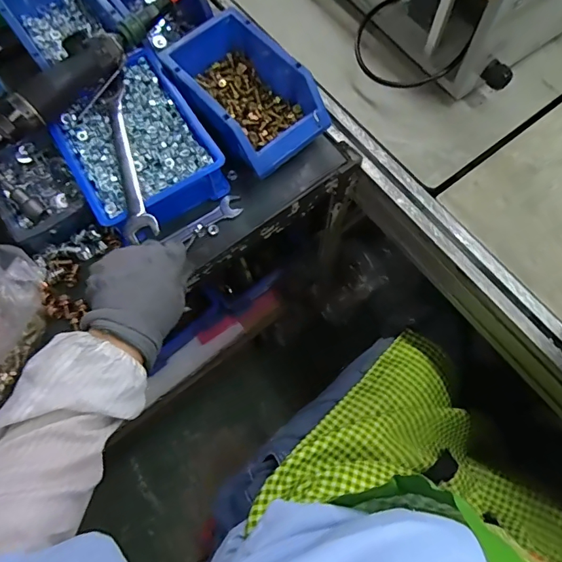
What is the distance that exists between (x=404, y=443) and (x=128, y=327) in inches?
13.93

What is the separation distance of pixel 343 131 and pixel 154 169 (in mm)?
240

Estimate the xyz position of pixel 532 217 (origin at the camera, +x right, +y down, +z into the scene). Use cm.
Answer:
(28.9, -7.3, 51.9)

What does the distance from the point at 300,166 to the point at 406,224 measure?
0.145 metres

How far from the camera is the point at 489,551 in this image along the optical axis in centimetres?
22.2

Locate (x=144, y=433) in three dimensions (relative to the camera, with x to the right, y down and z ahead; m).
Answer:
(-0.326, 0.365, 1.076)

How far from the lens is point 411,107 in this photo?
23.15 inches

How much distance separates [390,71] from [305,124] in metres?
0.175

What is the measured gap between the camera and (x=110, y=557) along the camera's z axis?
0.268 metres

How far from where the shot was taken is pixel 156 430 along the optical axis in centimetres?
108.6

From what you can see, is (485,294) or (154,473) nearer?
(485,294)

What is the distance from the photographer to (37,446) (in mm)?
310

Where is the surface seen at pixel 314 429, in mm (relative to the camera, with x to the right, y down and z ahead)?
(41, 180, 549)

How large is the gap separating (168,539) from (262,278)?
693 mm

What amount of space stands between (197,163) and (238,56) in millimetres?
171

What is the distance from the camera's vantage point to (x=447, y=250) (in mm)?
519

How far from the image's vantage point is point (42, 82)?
475 millimetres

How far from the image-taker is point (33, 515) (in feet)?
0.940

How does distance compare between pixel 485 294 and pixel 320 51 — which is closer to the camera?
pixel 485 294

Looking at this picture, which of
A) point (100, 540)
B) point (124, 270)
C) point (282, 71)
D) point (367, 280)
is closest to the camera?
point (100, 540)

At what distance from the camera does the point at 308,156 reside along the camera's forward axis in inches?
21.31

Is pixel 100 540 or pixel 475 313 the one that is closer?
pixel 100 540

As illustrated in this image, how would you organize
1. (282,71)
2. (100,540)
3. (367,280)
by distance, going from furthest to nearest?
(367,280), (282,71), (100,540)
